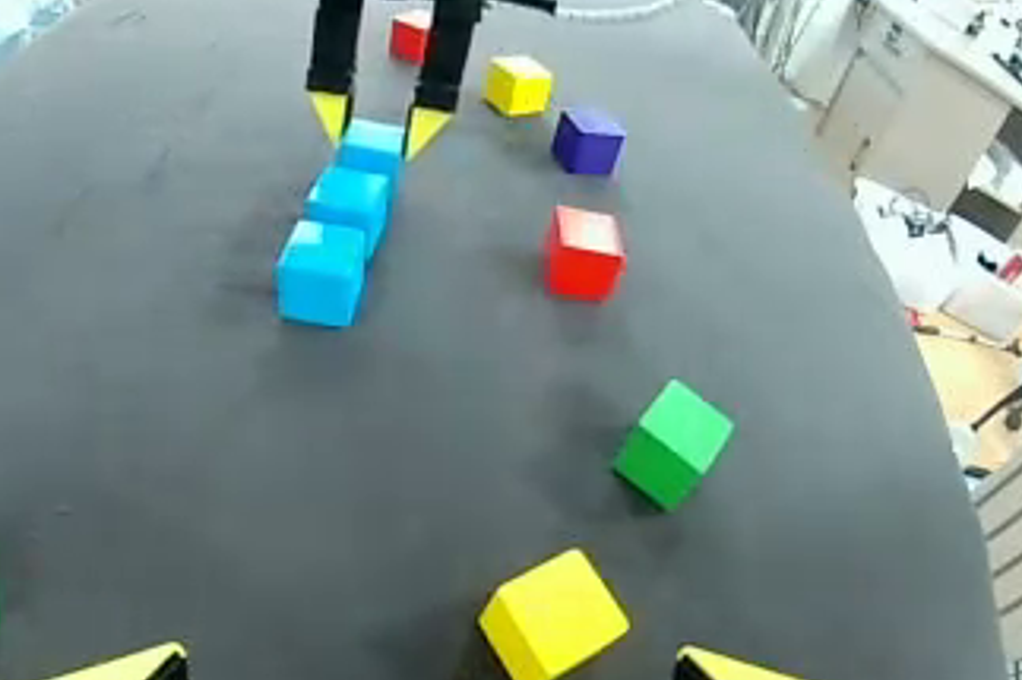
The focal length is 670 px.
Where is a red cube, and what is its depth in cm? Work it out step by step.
Location: (583, 241)
Edges: (545, 248), (623, 262)
Size in the image = sqrt((623 - 545)^2 + (262 - 248)^2) = 79 px
Physical size ≈ 3.6 cm
Depth = focal length * physical size / size in the image = 670 * 3.6 / 79 = 30.5 cm
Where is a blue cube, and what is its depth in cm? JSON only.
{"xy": [324, 257], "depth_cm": 25.8}
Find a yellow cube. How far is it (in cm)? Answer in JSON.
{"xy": [548, 615], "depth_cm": 18.3}
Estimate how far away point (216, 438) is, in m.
0.238
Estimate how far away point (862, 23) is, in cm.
154.3
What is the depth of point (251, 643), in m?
0.195
